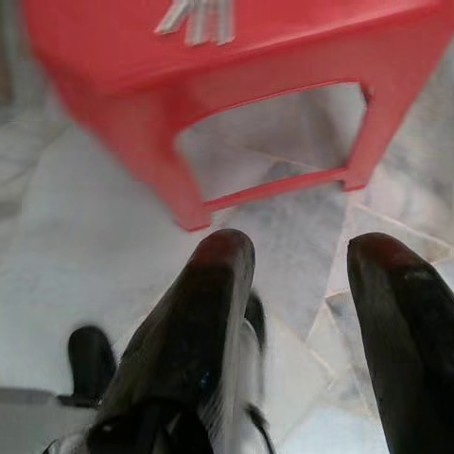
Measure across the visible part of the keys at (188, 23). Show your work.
True size: about 3.8 cm
Opposite edges: (159, 23), (230, 23)
Size in pixels = 230 - 159 = 71 px
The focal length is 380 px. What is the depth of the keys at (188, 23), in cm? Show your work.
Depth = focal length * true size / size in pixels = 380 * 3.8 / 71 = 20.3 cm
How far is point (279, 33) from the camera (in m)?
0.206
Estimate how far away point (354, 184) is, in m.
0.598
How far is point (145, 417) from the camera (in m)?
0.058
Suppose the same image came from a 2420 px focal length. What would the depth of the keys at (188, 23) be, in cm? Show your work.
Depth = focal length * true size / size in pixels = 2420 * 3.8 / 71 = 129.5 cm
